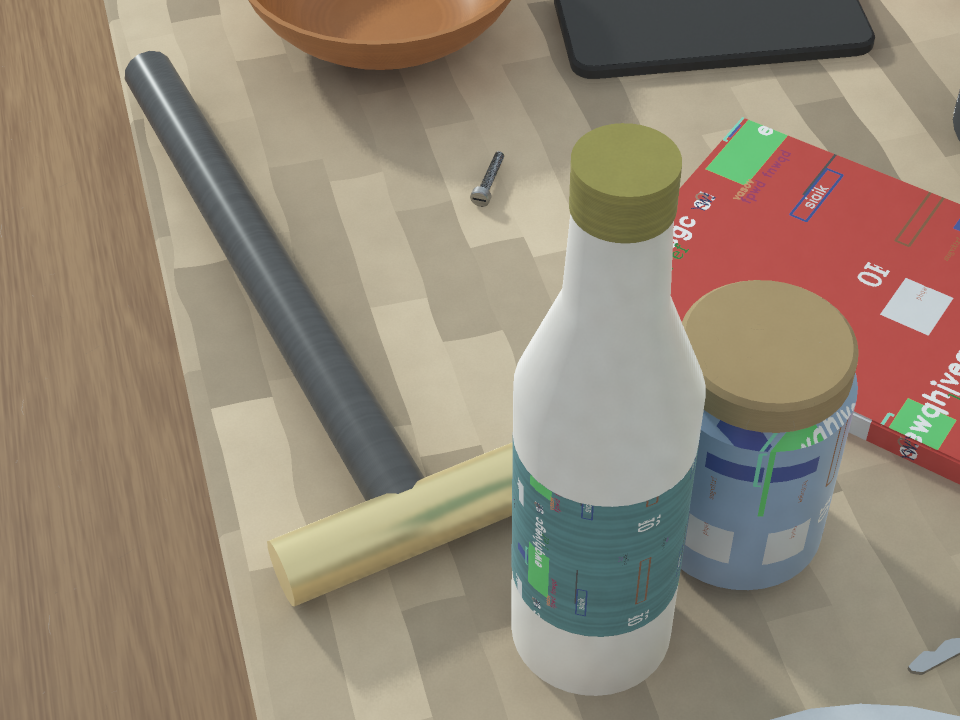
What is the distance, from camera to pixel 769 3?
2.791 feet

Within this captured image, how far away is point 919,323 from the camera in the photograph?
690mm

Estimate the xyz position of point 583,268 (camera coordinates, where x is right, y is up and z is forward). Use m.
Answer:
(0.029, 0.026, 0.450)

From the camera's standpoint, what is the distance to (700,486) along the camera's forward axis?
57.2 centimetres

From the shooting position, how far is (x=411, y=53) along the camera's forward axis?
2.574 feet

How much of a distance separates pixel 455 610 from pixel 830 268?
23.7cm

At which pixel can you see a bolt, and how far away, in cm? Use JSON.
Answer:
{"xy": [483, 191], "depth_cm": 75.3}

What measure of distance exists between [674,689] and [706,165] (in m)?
0.276

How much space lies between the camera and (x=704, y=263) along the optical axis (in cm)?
71.5

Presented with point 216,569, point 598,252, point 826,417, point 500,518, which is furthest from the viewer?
point 216,569

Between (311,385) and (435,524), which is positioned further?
(311,385)

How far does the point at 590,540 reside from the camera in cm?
51.4

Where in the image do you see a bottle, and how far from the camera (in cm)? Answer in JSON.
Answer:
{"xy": [606, 429], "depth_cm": 47.7}

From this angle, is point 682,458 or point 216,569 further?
point 216,569

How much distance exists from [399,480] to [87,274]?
1.184m

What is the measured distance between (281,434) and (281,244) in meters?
0.095

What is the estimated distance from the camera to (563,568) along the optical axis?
1.739 feet

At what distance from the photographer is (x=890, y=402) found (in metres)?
0.661

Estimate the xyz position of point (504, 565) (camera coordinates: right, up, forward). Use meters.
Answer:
(0.009, -0.080, 0.624)
